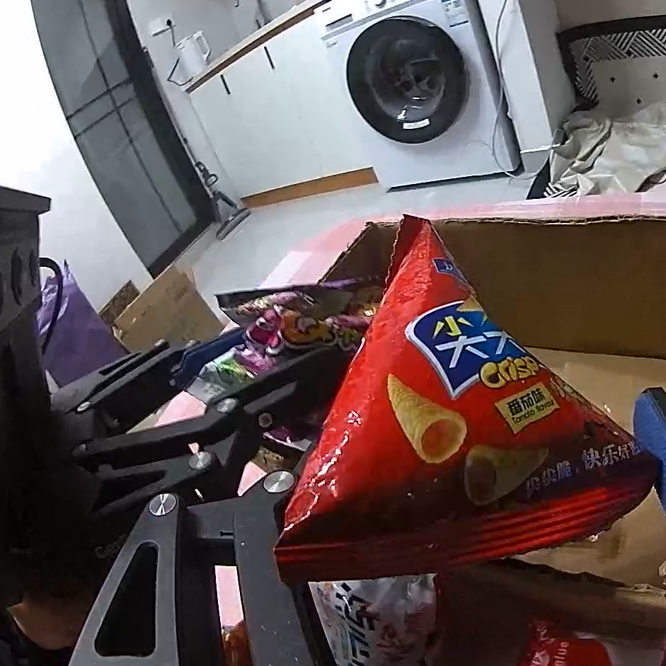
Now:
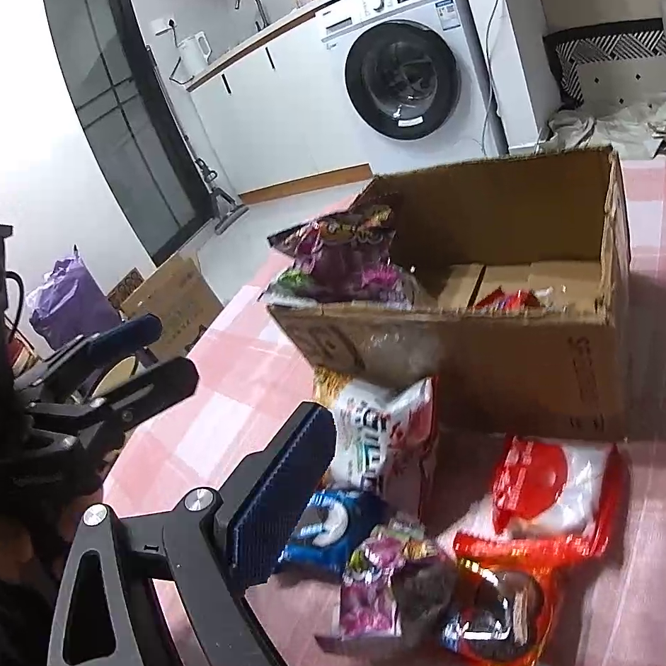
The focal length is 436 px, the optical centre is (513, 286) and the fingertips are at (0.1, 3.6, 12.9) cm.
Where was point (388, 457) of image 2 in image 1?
[379, 655]
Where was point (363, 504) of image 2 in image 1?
out of view
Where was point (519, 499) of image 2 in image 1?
out of view
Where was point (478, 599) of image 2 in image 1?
out of view
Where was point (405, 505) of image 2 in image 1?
out of view
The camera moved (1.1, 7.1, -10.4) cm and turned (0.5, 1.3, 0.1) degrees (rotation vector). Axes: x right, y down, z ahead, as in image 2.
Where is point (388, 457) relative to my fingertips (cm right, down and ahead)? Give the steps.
Match in image 1: (379, 655)
Lens distortion: too large to triangulate
Depth ≈ 24.0 cm
Right of the camera ≈ -7.5 cm
Down from the camera ≈ 10.3 cm
Offset = (right, down, depth) - fingertips = (-7.5, 10.3, 24.0) - (0.1, 3.6, 12.9) = (-7.6, 6.7, 11.1) cm
Would closing now pinch that exact spot? no
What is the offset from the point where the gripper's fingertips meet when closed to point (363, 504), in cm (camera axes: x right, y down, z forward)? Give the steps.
Match in image 1: out of view, so can't triangulate
Depth ≈ 24.3 cm
Right of the camera ≈ -9.6 cm
Down from the camera ≈ 14.0 cm
Offset = (right, down, depth) - fingertips = (-9.6, 14.0, 24.3) - (0.1, 3.6, 12.9) = (-9.7, 10.4, 11.4) cm
Would closing now pinch that exact spot? no
